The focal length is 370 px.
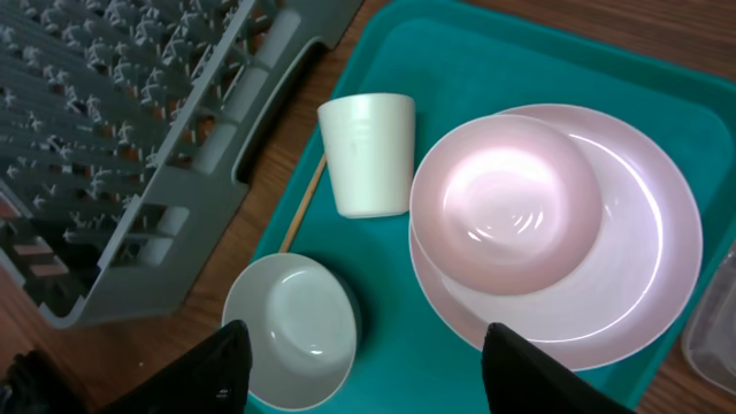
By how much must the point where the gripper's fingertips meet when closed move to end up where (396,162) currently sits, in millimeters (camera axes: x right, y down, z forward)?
(22, -65, 172)

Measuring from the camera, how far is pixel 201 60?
15.18 inches

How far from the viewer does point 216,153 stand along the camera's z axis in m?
0.317

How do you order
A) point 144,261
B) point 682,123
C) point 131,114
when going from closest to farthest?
point 682,123 < point 144,261 < point 131,114

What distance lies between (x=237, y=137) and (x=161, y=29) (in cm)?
18.8

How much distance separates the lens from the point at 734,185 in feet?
0.784

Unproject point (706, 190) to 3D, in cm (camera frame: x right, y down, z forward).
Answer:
(22.9, -1.0, 24.7)

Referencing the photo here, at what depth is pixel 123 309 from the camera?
328 mm

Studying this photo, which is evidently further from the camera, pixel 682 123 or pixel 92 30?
pixel 92 30

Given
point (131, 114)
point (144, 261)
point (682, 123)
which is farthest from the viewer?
point (131, 114)

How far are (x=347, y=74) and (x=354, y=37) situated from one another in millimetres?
47

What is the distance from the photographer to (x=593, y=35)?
28.1cm

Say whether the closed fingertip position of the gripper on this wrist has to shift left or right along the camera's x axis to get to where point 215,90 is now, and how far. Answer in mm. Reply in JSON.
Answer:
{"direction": "left", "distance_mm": 115}

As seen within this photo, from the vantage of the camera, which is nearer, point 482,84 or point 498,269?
point 498,269

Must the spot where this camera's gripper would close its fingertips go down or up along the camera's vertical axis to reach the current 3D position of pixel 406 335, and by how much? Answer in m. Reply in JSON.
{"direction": "down", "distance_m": 0.072}

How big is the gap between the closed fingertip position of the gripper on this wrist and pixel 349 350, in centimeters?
22.6

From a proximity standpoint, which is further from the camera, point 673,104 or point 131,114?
point 131,114

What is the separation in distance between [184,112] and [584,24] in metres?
0.310

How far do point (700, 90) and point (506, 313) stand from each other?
7.79 inches

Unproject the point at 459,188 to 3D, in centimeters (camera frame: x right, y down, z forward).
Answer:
(7.4, -1.4, 29.2)

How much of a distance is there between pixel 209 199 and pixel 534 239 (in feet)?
0.900

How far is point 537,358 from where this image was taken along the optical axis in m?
0.072

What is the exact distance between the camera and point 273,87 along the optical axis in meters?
0.323

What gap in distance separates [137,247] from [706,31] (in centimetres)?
46.2

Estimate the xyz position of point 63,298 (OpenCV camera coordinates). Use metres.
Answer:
(-0.263, 0.081, 0.322)

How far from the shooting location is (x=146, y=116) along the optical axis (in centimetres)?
39.6

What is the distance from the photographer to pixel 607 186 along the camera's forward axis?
258 millimetres
